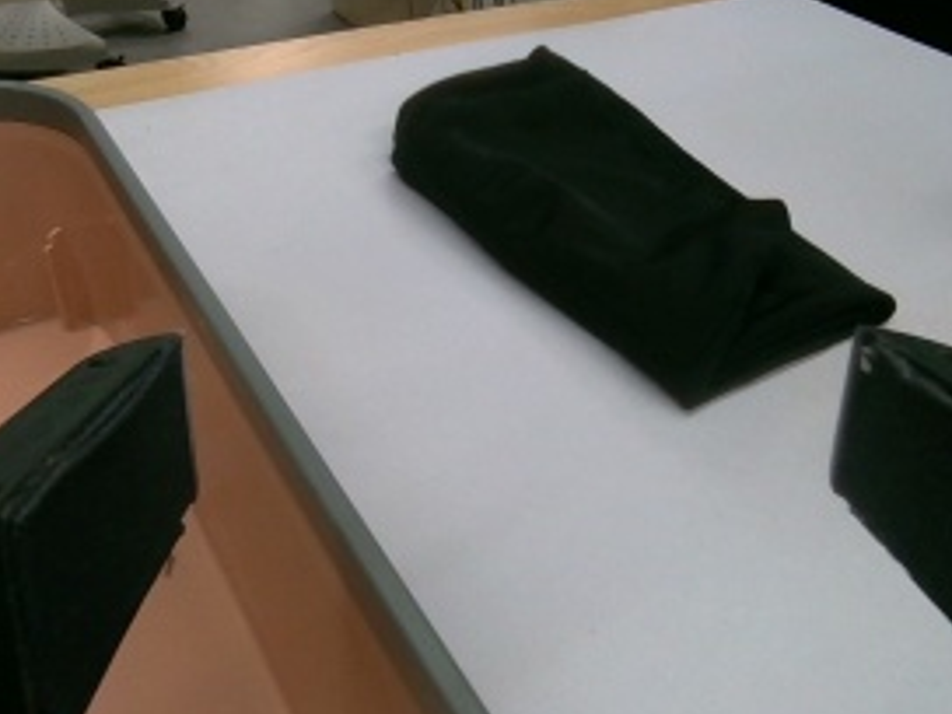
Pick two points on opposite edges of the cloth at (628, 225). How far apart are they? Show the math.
Physical span: about 21.1 cm
Edges: (442, 81), (799, 357)
Span in the image = sqrt((799 - 442)^2 + (357 - 81)^2) = 451 px
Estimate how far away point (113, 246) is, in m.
0.230
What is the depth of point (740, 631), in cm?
21.1
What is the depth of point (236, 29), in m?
2.022
